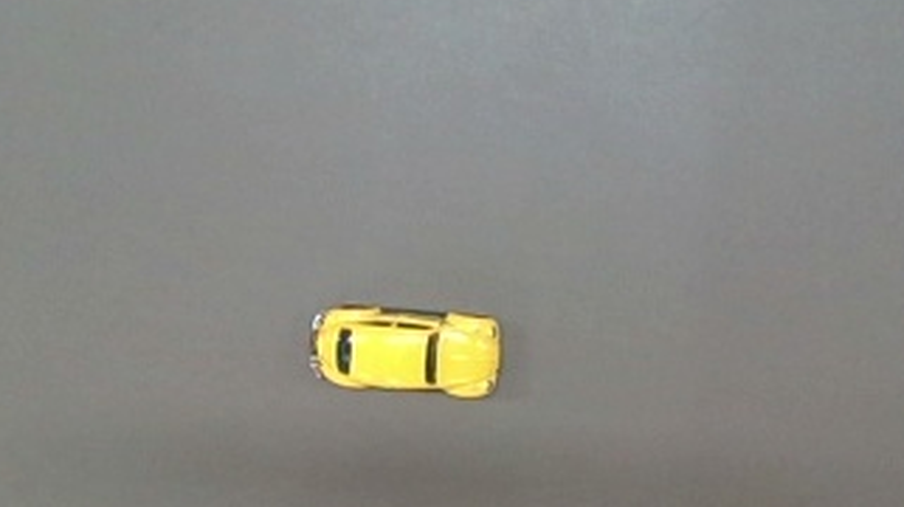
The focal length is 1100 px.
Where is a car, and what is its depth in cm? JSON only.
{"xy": [361, 345], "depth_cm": 61.5}
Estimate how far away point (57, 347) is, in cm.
65.2
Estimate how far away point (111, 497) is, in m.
0.67
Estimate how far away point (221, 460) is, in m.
0.66
